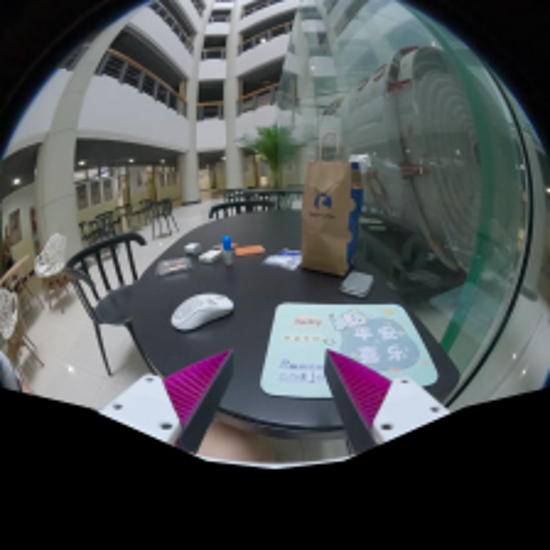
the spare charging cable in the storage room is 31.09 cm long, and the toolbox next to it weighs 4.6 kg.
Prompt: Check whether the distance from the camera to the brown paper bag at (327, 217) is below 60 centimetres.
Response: Yep.

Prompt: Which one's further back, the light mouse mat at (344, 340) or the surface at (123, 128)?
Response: The surface at (123, 128).

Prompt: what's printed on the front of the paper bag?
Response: it has a dark blue logo with some small writing under it.

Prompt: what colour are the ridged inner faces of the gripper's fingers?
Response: magenta pink

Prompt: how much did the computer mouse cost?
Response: i can't tell its price from a photo.

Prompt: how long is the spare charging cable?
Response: 31.09 cm

